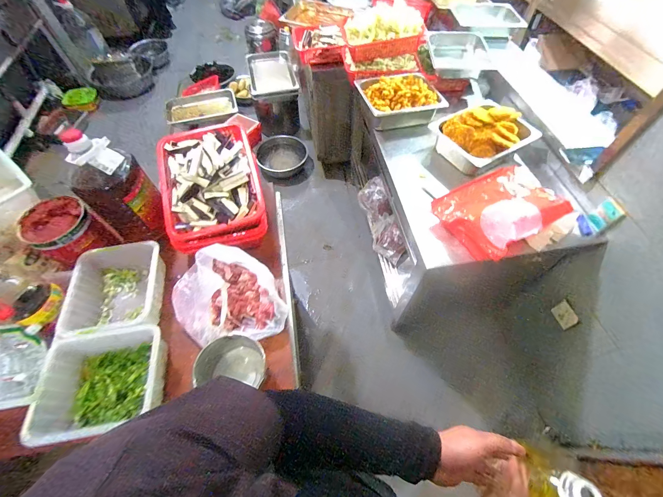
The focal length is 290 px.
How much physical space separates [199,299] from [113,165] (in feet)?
1.370

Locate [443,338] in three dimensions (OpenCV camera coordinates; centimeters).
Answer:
(60.3, 48.5, 158.4)

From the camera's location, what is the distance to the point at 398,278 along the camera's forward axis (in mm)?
1582

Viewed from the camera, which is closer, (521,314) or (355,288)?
(521,314)

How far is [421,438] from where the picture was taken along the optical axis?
401mm

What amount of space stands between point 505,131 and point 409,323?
3.386ft

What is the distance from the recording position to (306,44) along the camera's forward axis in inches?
61.79

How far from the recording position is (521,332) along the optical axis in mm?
1343

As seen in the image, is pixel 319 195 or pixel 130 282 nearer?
pixel 130 282

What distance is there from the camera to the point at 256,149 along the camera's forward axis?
2262 mm

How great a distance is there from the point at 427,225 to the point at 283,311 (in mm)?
530

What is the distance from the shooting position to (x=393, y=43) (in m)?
1.293

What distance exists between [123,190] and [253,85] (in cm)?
171.5

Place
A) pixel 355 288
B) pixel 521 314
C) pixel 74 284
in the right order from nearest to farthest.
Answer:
1. pixel 74 284
2. pixel 521 314
3. pixel 355 288

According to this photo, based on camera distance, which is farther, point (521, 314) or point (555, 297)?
point (521, 314)

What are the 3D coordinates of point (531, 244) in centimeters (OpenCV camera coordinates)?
(62.1, -1.1, 91.3)

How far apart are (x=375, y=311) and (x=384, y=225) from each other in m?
0.497

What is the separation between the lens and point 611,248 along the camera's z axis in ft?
3.147

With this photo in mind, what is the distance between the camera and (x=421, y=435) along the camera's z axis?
40.1cm

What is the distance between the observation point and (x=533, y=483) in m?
1.193

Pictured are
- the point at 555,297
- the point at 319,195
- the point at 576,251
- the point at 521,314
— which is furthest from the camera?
the point at 319,195

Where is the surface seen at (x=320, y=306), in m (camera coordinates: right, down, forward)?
(-0.062, 0.335, 1.700)

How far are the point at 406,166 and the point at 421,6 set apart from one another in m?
1.228
